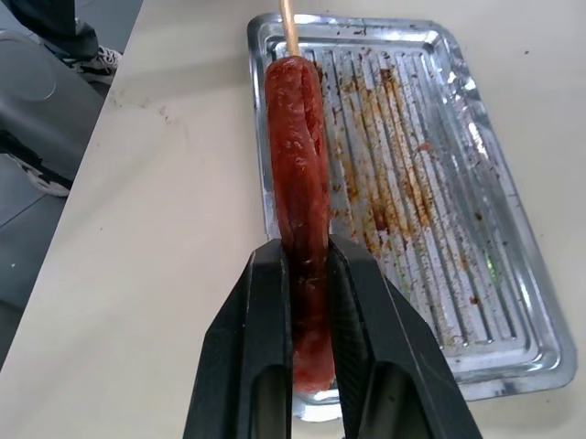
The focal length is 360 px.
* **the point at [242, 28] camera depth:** 236 millimeters.
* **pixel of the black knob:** Not found.
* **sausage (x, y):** [298, 155]
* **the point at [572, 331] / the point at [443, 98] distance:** 153 millimeters.
